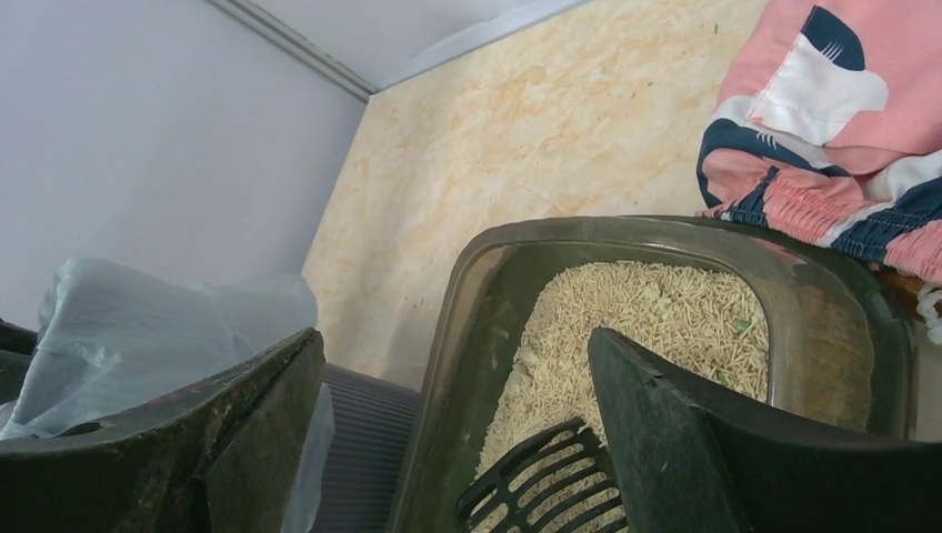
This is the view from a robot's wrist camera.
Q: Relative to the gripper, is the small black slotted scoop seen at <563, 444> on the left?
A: no
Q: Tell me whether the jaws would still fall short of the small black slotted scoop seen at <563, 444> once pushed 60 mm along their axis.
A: no
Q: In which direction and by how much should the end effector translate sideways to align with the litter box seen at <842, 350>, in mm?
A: 149 mm to the right.
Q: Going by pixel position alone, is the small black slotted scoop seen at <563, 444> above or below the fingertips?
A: The small black slotted scoop seen at <563, 444> appears below the fingertips in the picture.
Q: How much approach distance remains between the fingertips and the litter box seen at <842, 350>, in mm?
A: Still 15 mm.
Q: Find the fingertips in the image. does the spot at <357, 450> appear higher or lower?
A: In the image, the spot at <357, 450> appears lower than the fingertips.
